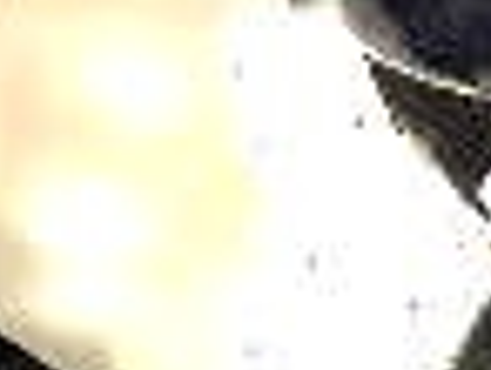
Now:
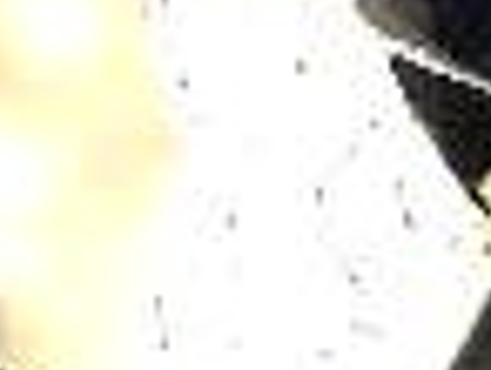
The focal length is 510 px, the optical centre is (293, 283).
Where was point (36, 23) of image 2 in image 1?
[128, 94]
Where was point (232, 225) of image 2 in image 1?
[312, 266]
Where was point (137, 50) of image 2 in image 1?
[220, 113]
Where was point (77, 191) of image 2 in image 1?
[175, 241]
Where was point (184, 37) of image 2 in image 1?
[260, 102]
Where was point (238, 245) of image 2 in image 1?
[319, 286]
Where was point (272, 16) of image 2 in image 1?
[331, 74]
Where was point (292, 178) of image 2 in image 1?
[363, 220]
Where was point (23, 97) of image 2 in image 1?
[121, 160]
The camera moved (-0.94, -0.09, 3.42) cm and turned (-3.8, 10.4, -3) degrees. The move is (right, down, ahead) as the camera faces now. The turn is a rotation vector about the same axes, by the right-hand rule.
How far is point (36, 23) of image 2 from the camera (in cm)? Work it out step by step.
Match in image 1: (128, 94)
Lens distortion: too large to triangulate
Depth by eye ≈ 34.3 cm
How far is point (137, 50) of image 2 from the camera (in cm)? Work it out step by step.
Match in image 1: (220, 113)
Lens distortion: too large to triangulate
Depth by eye ≈ 32.4 cm
